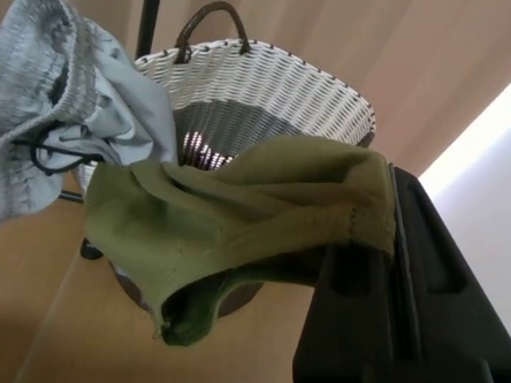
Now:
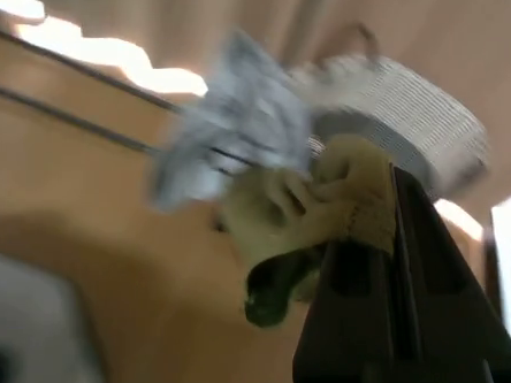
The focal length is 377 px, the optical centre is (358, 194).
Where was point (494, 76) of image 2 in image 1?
[368, 52]
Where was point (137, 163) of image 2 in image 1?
out of view
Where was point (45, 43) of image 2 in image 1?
out of view
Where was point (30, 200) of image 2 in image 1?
out of view
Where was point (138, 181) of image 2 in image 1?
out of view
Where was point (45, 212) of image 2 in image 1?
out of view
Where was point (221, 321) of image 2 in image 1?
[100, 361]
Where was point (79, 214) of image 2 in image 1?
out of view
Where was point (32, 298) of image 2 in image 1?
out of view
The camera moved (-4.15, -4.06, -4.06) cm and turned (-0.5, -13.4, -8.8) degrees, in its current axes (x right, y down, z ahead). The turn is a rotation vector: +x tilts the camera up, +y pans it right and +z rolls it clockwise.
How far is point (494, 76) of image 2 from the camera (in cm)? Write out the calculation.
In image 1: (368, 52)
Lens distortion: small
Corrected for the turn = (368, 52) rotated by (0.5, 13.4, 8.8) degrees = (482, 53)
Disparity in y = 53 − 76 = -23 px
Pixels from centre = 53 − 194 = -141 px
Depth = (focal length × move down − pixels from centre × move ahead) / disparity = (377 × (-4.06) − (-141) × (-4.06)) / (-23) = (-1530.62 − 572.46) / (-23) = -2103.08 / (-23) = 91.4 cm
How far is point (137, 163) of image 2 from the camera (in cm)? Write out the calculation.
In image 1: out of view, so can't triangulate
Depth by eye ≈ 89.4 cm
